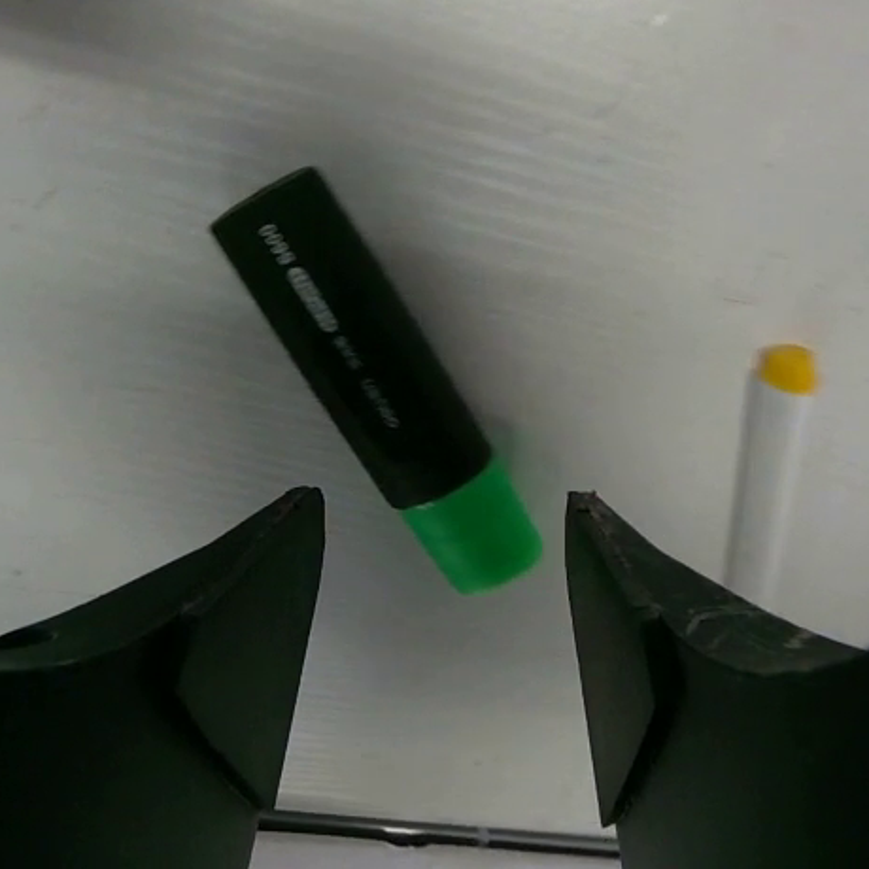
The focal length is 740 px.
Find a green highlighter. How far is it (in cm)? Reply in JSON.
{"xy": [312, 274], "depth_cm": 14.1}
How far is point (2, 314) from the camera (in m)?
0.152
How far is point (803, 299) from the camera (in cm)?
16.7
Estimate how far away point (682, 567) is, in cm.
10.1
